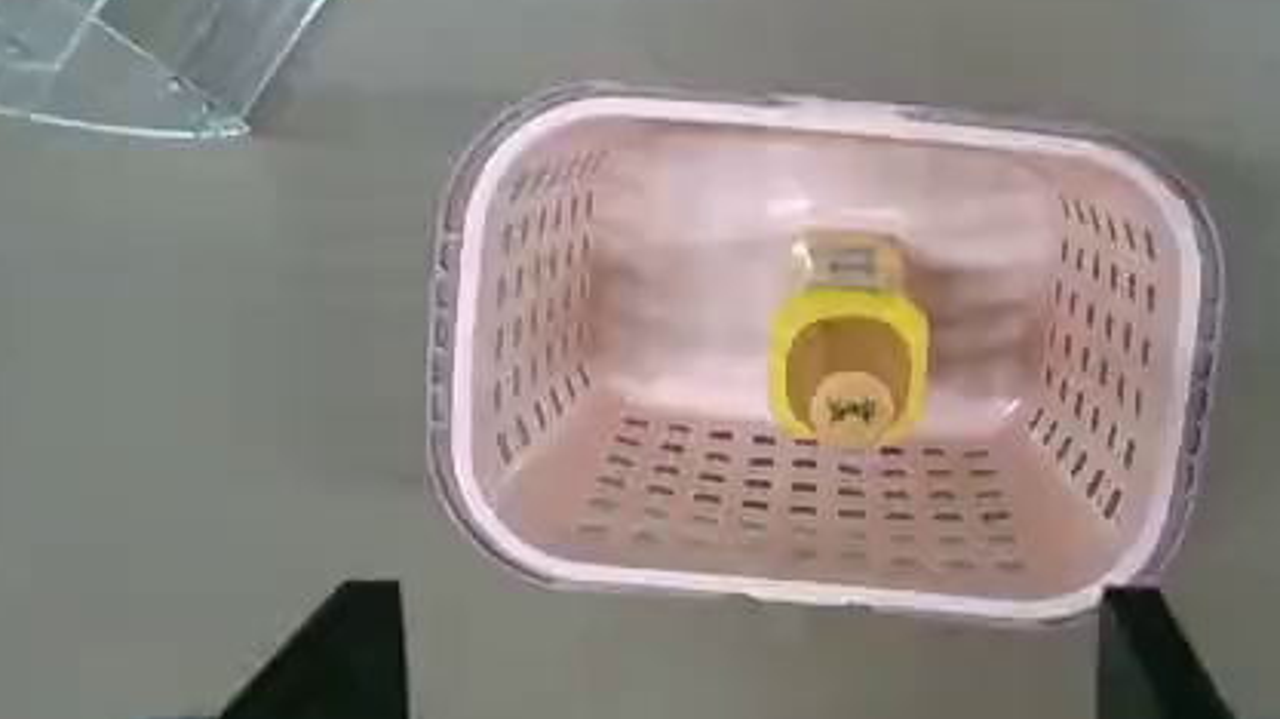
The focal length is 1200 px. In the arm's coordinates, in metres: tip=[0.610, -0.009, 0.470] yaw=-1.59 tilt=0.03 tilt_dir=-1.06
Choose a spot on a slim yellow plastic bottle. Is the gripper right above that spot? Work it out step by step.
Slim yellow plastic bottle: at (839, 361)
Where the gripper would land: (795, 215)
Gap right in the image ≈ 0.018 m
Gap up in the image ≈ -0.033 m
Image right, in the arm's axes = (cos(yaw), sin(yaw)) = (cos(-1.59), sin(-1.59)) = (-0.019, -1.000)
Image up, in the arm's axes = (-sin(yaw), cos(yaw)) = (1.000, -0.019)
Move = gap right × image right + gap up × image up = 0.018 × (-0.019, -1.000) + (-0.033) × (1.000, -0.019) = (-0.033, -0.017) m
New position = tip + move = (0.610, -0.009) + (-0.033, -0.017) = (0.577, -0.026) m
Distance to move = √((-0.033)² + (-0.017)²) = 0.037 m
Lined up (within 0.02 m)? 0.037 ≥ 0.02, so no
